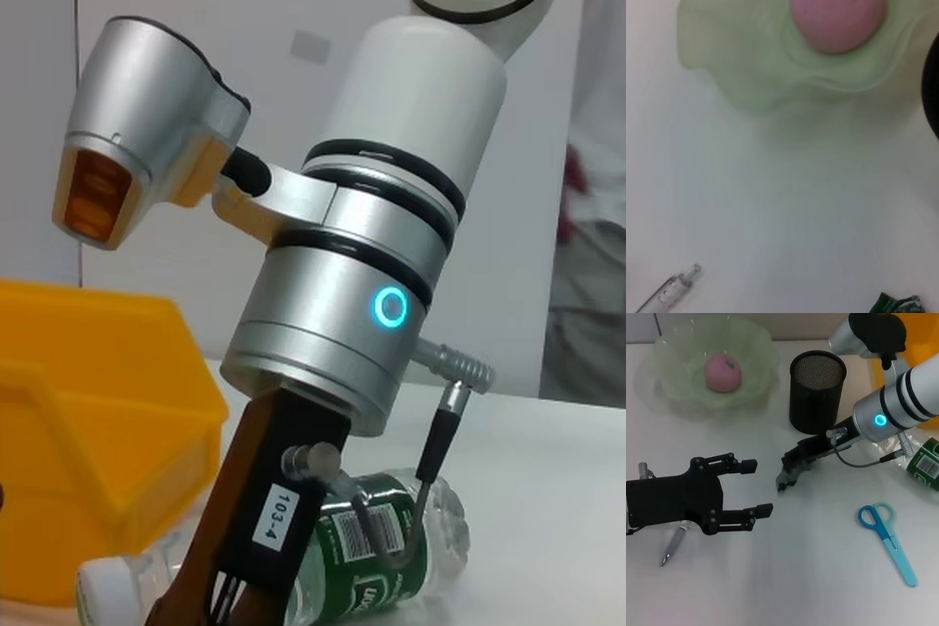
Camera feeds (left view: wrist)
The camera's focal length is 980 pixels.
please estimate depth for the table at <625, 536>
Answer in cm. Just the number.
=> 54.9
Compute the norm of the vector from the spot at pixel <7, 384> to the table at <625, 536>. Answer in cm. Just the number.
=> 34.3
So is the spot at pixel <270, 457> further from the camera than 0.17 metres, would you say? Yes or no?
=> Yes
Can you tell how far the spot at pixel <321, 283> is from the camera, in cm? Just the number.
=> 30.7
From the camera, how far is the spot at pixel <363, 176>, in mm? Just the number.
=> 317
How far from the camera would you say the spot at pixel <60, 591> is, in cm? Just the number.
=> 43.8
